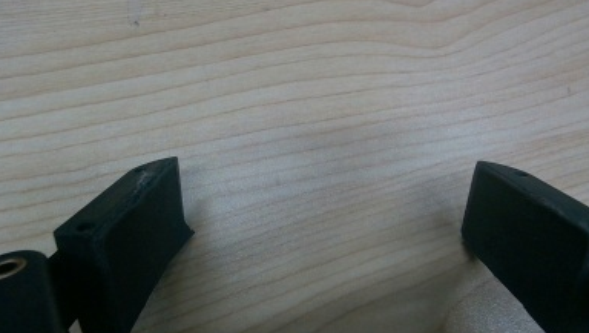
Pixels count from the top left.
Looking at point <355, 91> and point <543, 281>, the one further back is point <355, 91>.
The camera is separated from point <246, 100> by 12.1 centimetres.
The scene depth at point <34, 126> is 11.6 centimetres.
Between point <352, 292> and point <80, 132>, the lens is nearest to point <352, 292>.
The direct distance between point <355, 91> and point <520, 293> works out to 8.0 centimetres.
By my estimate, point <520, 293> is 7.0 centimetres from the camera.
